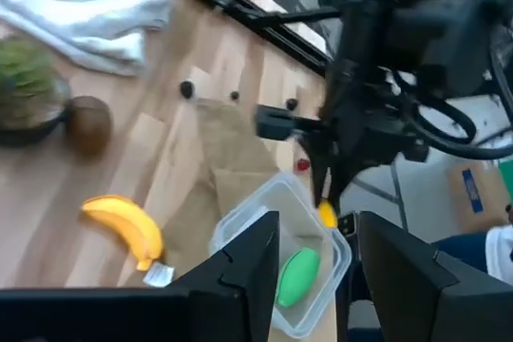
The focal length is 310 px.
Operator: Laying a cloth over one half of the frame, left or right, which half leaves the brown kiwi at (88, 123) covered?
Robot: Left.
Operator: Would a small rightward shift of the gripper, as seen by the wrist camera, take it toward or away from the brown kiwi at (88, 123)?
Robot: Away from.
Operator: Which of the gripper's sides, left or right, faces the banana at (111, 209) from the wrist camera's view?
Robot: Left.
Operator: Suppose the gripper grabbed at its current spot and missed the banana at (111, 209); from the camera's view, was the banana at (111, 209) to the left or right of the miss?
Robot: Left.
